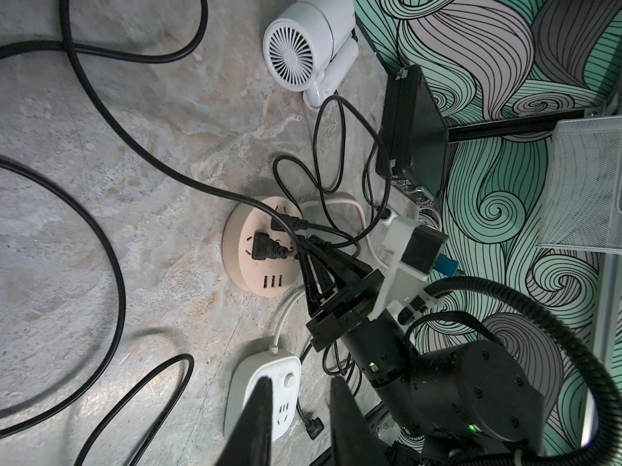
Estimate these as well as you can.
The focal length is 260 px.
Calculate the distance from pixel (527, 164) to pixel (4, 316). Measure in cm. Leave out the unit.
97.4

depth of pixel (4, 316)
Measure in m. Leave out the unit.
0.154

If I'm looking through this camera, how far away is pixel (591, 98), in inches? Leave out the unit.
24.2

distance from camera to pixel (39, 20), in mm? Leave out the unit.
159

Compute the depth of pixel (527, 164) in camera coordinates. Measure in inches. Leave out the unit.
28.3

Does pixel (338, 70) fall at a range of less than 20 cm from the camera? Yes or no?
no

